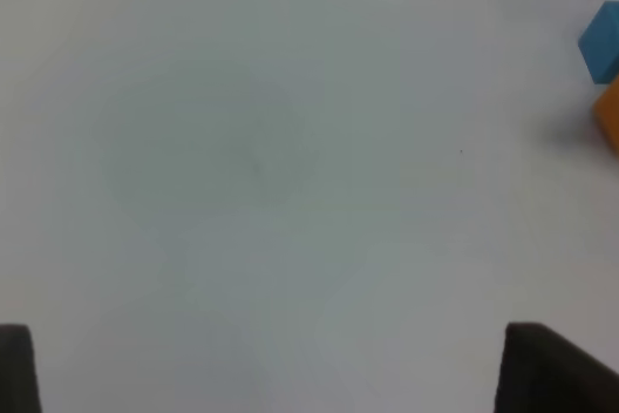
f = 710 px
Query: From the tips of the fingers, how far forward along the approach axis is the blue cube located at (x=604, y=40)?
a: 79.6 centimeters b: 173.3 centimeters c: 36.5 centimeters
Result: c
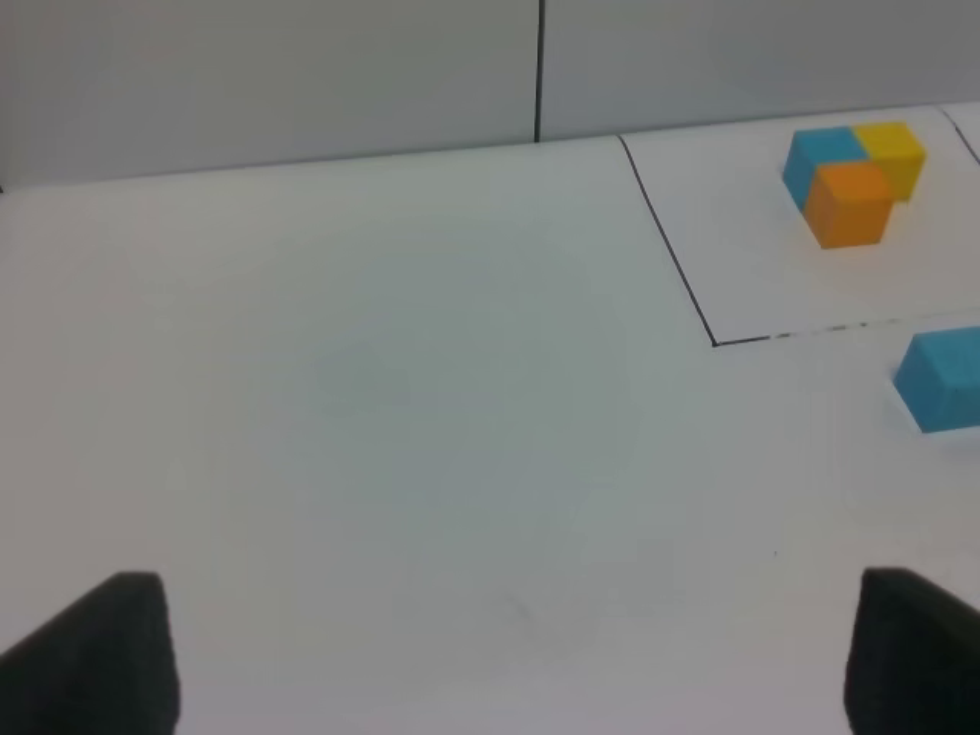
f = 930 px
Query: From the tips of the fingers, how far forward along the approach axis is the blue cube?
a: 16.9 centimeters b: 34.5 centimeters c: 8.3 centimeters d: 4.1 centimeters
Result: b
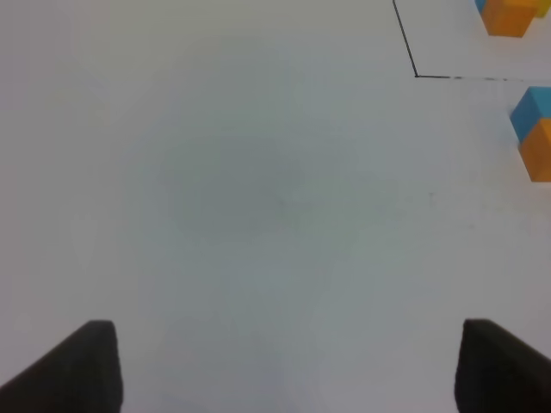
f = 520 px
Query: From the tips of the fingers, how far forward along the approach axis is the blue block located at (x=532, y=110)?
a: 22.4 centimeters b: 60.9 centimeters c: 36.9 centimeters
Result: c
